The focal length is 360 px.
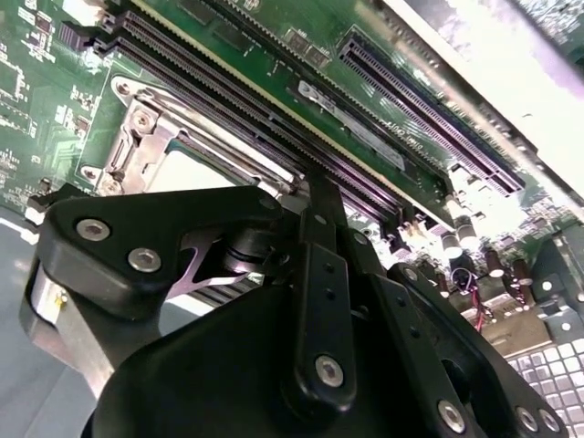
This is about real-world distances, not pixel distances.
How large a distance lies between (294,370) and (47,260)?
0.054 meters

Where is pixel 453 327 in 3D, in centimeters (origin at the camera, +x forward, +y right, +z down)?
(10.3, 4.7, 3.2)

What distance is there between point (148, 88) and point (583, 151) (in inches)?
5.53

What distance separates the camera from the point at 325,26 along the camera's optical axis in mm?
120

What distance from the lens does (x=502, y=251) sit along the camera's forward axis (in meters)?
0.179

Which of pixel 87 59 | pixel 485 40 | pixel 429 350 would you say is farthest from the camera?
pixel 87 59

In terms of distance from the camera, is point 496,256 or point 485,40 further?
point 496,256

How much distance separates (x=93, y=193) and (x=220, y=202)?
0.386ft

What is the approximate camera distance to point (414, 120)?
0.127m

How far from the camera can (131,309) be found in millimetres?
73

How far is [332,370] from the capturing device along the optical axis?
6.5 centimetres

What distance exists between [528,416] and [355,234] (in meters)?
0.068

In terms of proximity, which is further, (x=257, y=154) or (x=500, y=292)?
(x=500, y=292)

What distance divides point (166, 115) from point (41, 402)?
15.0 cm

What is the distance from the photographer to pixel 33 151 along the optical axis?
0.578ft

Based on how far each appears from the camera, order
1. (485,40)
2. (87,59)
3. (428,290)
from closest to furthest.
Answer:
(485,40) < (428,290) < (87,59)

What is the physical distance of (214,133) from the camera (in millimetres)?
152

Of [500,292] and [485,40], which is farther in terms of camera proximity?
[500,292]

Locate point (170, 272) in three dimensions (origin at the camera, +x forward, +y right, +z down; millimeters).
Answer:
(75, -25, 12)

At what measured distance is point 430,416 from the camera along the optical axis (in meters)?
0.063

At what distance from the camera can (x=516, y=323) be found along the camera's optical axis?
0.596 feet

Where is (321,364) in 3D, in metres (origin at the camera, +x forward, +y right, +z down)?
(0.065, 0.006, 0.027)
